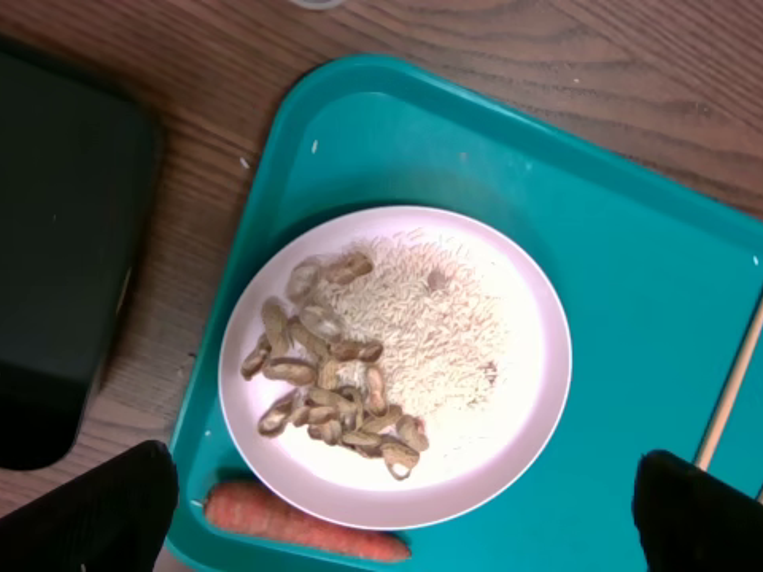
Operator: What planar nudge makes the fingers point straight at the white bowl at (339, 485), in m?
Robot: Left by 0.038 meters, down by 0.162 meters
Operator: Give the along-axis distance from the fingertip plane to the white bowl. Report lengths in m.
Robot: 0.146 meters
